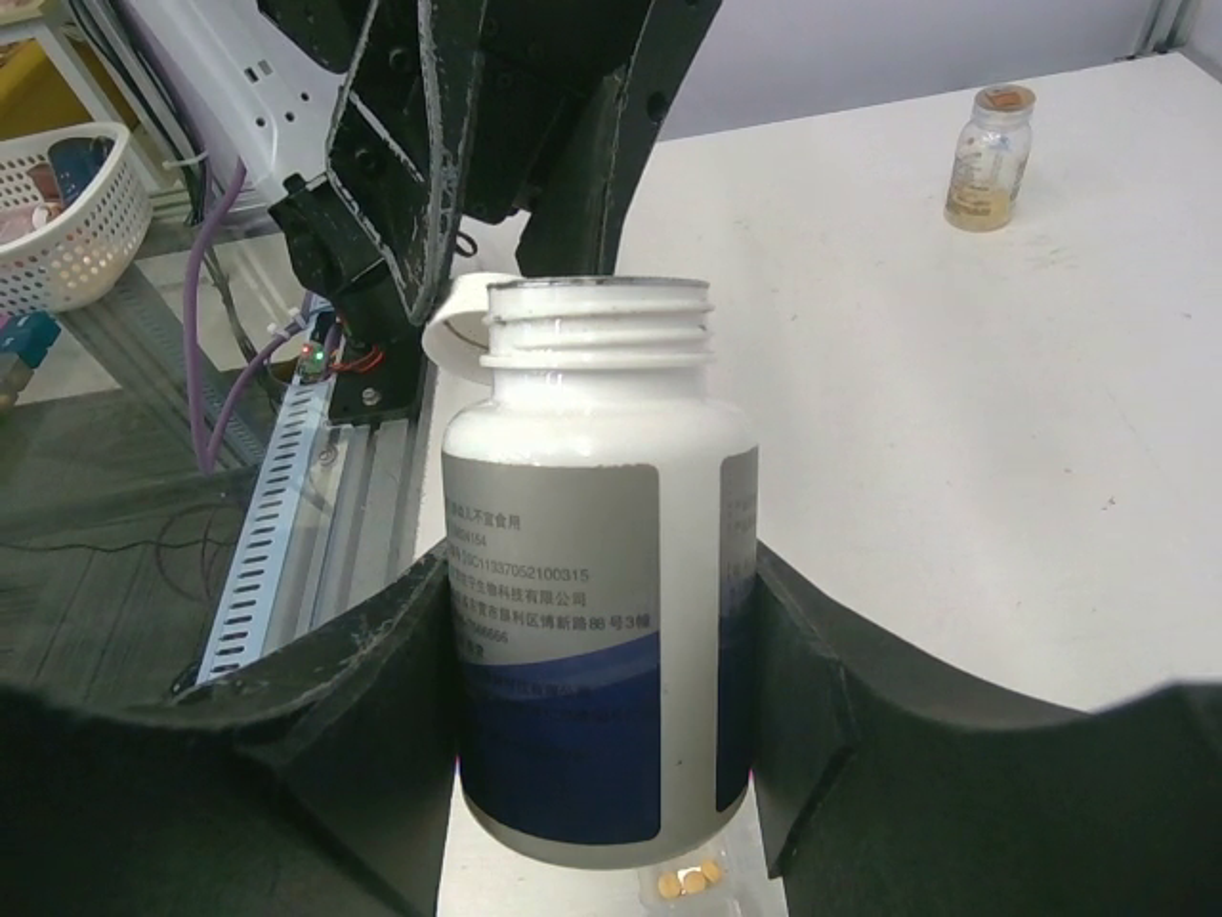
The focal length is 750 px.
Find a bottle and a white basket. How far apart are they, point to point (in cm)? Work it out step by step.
Bottle: at (600, 482), depth ≈ 9.7 cm
White basket: at (65, 266), depth ≈ 68.0 cm
Difference across the image ≈ 53.8 cm
Depth difference = 68.0 - 9.7 = 58.3 cm
Total distance = √(difference across the image² + depth difference²) = √(53.8² + 58.3²) = 79.3 cm
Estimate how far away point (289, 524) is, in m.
0.501
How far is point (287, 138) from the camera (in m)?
0.468
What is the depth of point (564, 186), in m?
0.215
